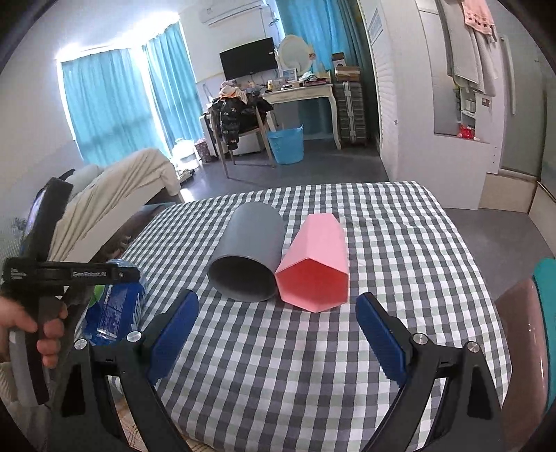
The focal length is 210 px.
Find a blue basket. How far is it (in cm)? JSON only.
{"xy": [286, 143], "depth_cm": 182.1}
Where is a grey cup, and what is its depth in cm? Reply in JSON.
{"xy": [236, 272], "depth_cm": 23.9}
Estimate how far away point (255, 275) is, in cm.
23.9
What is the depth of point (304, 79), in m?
1.784
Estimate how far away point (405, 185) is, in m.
0.328
